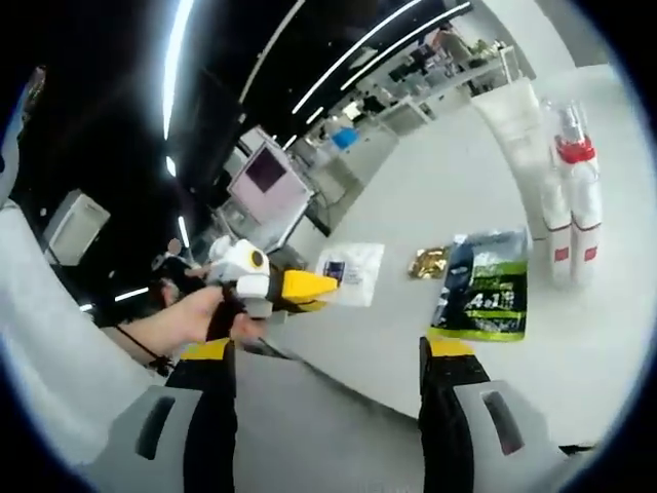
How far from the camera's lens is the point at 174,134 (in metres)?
0.660

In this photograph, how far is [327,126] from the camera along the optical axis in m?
3.932

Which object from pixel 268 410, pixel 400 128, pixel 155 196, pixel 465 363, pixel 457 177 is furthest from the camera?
pixel 155 196

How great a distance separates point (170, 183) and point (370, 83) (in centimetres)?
428.6

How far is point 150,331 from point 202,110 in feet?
2.064

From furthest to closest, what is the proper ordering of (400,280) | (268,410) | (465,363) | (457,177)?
(457,177)
(400,280)
(268,410)
(465,363)

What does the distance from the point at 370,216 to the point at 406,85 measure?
434.2 cm

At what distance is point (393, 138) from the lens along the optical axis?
2228mm

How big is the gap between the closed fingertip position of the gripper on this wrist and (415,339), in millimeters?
149

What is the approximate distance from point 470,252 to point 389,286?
140 mm

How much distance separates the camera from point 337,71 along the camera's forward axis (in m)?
3.492

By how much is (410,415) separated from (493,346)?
106 mm

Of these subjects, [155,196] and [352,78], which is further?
[352,78]

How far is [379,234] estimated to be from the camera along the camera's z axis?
484mm

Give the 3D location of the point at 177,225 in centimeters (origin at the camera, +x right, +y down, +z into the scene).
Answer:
(-274.8, -39.2, 333.8)

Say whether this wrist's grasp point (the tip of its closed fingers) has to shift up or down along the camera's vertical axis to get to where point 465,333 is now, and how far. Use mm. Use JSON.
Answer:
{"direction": "down", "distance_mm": 36}

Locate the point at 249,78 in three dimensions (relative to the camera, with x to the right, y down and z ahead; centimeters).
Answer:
(-115.0, -255.3, 242.4)

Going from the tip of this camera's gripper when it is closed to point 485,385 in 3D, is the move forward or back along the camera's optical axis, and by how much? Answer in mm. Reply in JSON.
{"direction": "back", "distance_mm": 78}

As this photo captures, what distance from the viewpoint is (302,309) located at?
0.214 meters

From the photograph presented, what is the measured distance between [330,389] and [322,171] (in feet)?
11.919

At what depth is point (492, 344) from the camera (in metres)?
0.149

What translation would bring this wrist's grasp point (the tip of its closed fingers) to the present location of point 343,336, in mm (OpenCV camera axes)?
(17, 86, 195)

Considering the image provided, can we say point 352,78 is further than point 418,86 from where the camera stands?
Yes

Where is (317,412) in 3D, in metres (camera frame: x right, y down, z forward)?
(-0.011, 0.224, 0.232)

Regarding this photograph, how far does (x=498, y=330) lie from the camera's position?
152mm

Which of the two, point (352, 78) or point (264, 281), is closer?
point (264, 281)

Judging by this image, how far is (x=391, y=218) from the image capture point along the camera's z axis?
498 millimetres
